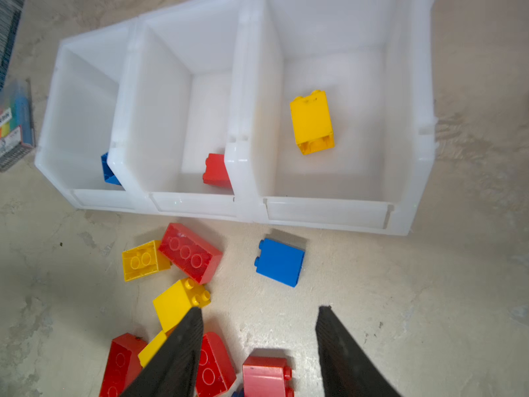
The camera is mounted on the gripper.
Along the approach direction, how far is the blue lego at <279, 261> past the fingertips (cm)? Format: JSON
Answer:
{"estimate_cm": 9.7}
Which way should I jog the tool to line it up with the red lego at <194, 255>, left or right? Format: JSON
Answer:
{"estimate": "left"}
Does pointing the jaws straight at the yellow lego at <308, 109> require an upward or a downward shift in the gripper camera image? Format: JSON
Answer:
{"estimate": "up"}
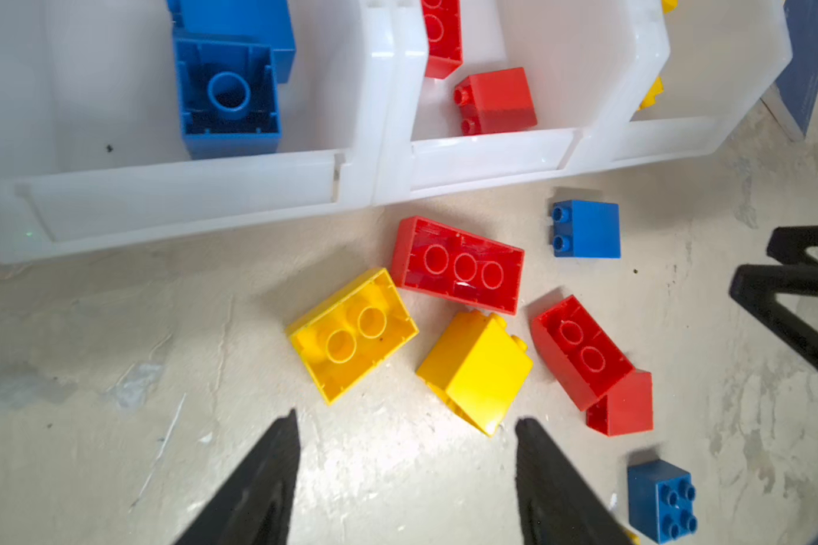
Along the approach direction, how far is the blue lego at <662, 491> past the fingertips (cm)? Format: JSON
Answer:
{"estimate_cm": 7.5}
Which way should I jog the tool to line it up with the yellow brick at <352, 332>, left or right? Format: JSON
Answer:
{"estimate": "left"}
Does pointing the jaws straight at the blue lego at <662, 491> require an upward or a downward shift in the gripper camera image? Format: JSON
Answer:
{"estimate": "down"}
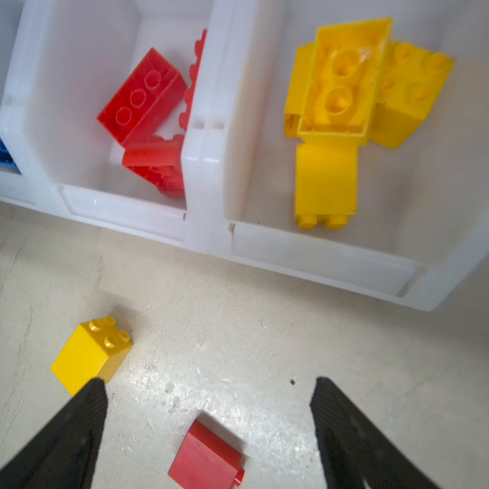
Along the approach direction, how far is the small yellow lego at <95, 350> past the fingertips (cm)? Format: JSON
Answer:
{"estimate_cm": 7.5}
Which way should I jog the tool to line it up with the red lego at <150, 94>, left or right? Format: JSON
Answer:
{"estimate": "left"}
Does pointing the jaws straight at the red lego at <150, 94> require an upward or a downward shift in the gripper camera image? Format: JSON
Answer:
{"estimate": "up"}
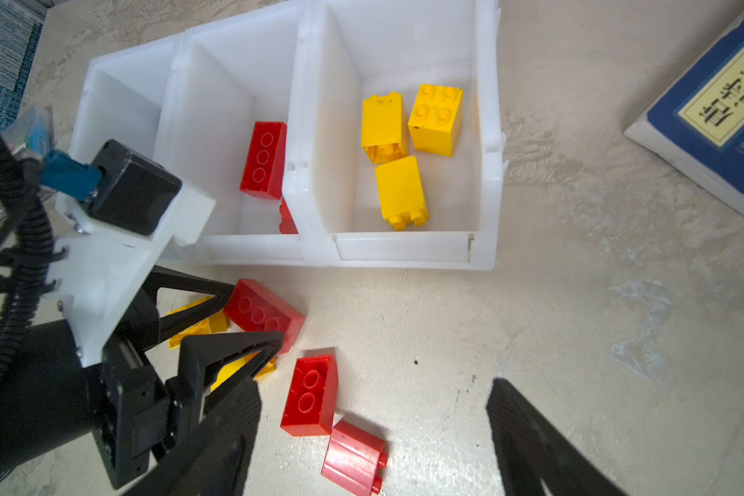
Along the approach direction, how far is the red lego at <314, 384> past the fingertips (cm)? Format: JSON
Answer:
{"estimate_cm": 8.9}
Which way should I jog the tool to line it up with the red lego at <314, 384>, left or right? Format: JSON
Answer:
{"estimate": "left"}
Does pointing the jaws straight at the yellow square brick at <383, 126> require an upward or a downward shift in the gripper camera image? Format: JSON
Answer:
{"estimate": "up"}
